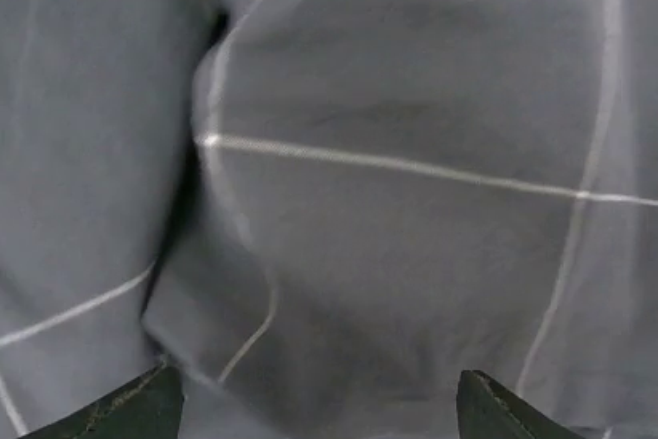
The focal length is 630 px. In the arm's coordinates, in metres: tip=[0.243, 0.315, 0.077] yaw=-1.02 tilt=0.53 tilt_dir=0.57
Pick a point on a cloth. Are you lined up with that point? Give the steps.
Cloth: at (343, 165)
Where the gripper would land: (323, 334)
Gap right in the picture ≈ 0.006 m
Gap up in the picture ≈ 0.048 m
Picture right, in the arm's axes = (cos(yaw), sin(yaw)) = (cos(-1.02), sin(-1.02)) = (0.523, -0.852)
Picture up, in the arm's axes = (-sin(yaw), cos(yaw)) = (0.852, 0.523)
Move = gap right · picture right + gap up · picture up = 0.006 · (0.523, -0.852) + 0.048 · (0.852, 0.523) = (0.044, 0.020) m
Target = tip + move = (0.243, 0.315) + (0.044, 0.020) = (0.287, 0.335) m
Length of the move = √(0.044² + 0.020²) = 0.048 m
Lined up (within 0.02 m)? 0.048 ≥ 0.02, so no
